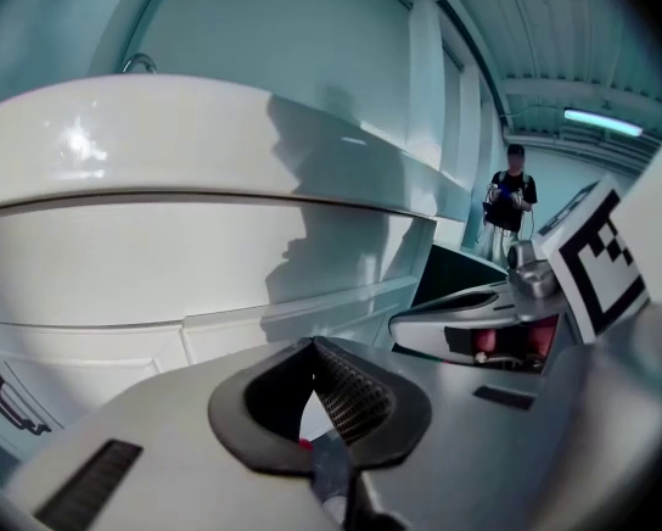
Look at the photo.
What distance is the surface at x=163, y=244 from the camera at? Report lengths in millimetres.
85

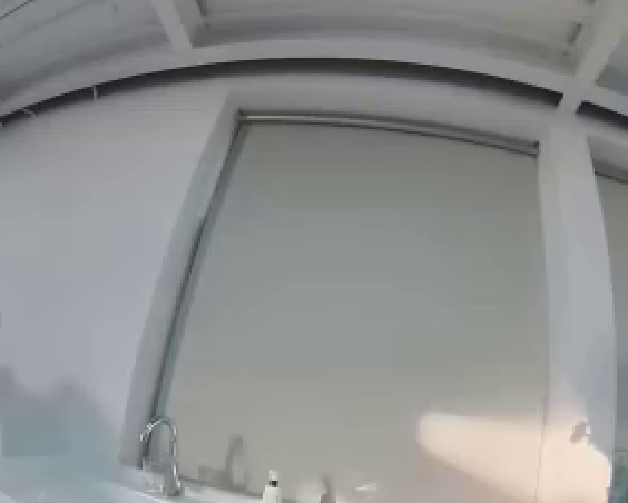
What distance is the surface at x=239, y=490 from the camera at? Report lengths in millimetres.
987

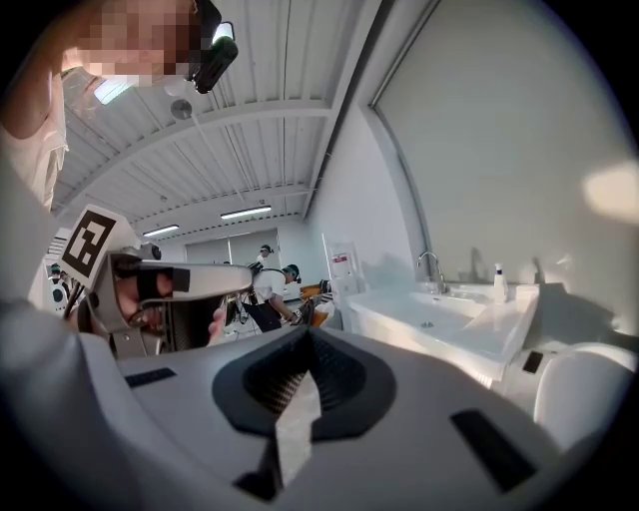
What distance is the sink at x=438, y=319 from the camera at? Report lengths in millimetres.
568

